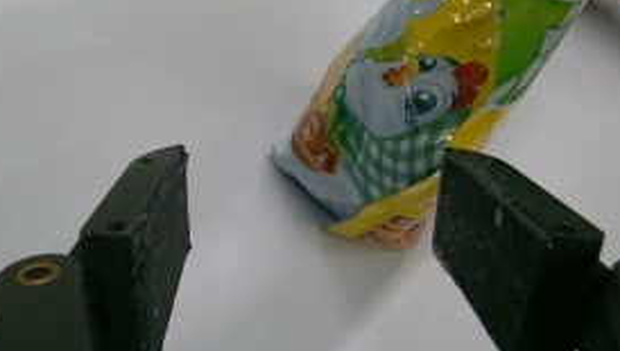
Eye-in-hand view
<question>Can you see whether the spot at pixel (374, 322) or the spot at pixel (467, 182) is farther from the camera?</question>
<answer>the spot at pixel (374, 322)</answer>
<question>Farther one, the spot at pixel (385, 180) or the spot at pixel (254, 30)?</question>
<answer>the spot at pixel (254, 30)</answer>
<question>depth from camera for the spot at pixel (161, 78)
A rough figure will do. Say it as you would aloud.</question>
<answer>twenty-two centimetres</answer>
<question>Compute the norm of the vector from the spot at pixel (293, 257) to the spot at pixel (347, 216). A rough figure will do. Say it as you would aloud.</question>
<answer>three centimetres</answer>
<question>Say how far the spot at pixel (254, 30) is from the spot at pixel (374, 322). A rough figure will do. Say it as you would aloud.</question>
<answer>sixteen centimetres</answer>
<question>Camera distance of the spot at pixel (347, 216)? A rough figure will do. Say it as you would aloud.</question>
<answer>nineteen centimetres</answer>
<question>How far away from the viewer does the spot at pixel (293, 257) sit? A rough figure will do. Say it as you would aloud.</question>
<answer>twenty centimetres</answer>
